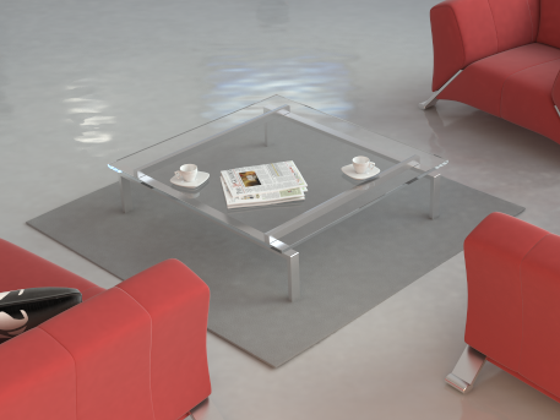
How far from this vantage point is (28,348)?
3213 mm

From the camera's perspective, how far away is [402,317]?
4.48m

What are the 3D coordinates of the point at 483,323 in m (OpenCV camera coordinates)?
(0.75, 0.42, 3.97)

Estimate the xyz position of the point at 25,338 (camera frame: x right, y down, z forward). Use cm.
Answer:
(-74, 38, 325)

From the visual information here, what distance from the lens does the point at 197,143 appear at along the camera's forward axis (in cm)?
532

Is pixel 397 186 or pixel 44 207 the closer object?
pixel 397 186

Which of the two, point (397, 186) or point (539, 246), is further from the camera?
point (397, 186)

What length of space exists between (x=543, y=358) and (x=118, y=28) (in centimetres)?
469

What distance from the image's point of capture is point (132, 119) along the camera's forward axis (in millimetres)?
6296

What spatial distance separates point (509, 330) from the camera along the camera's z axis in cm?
387

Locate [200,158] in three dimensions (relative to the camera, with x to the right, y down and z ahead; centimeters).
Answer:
(-37, -24, 518)

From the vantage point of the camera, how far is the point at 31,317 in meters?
3.45

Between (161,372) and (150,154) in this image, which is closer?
(161,372)

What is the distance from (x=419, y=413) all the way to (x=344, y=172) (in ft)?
4.56

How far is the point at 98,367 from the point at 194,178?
173cm

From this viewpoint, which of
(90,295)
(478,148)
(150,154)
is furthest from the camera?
(478,148)

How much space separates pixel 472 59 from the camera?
19.4 feet

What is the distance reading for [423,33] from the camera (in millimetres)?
7374

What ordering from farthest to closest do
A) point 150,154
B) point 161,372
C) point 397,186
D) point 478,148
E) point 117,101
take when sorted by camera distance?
1. point 117,101
2. point 478,148
3. point 150,154
4. point 397,186
5. point 161,372

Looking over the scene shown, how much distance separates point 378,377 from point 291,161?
1.30 m

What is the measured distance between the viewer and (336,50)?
7142 mm

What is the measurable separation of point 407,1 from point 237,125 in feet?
9.64

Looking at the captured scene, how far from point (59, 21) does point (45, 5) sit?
379mm
